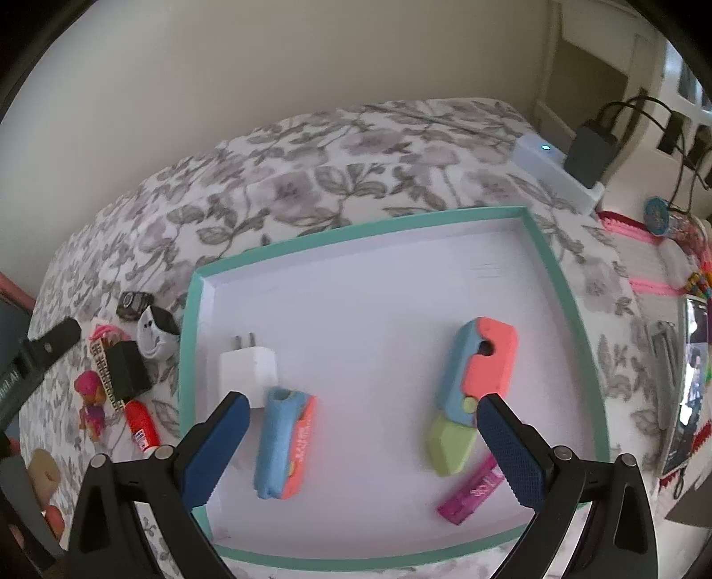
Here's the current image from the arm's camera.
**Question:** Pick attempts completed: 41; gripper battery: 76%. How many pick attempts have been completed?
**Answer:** 41 pick attempts have been completed.

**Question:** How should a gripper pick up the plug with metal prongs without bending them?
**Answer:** Grip its plastic body

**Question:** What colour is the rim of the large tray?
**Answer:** The rim of the large tray is teal green.

**Question:** Which lies at the greater depth: the teal-rimmed tray at (x=565, y=285) or the pink stick at (x=470, y=492)?
**Answer:** The teal-rimmed tray

**Question:** Guess how far the multicoloured toy at (x=476, y=383) is from the lens. I need it in cm.
**Answer:** 15.1 centimeters

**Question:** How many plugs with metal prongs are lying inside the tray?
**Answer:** There is one plug with metal prongs inside the tray.

**Question:** At what distance from the camera does the white charger at (x=247, y=372) appear (cm)?
**Answer:** 16.6 centimeters

**Question:** The spot at (x=494, y=377) — depth (cm)?
**Answer:** 15.0 centimeters

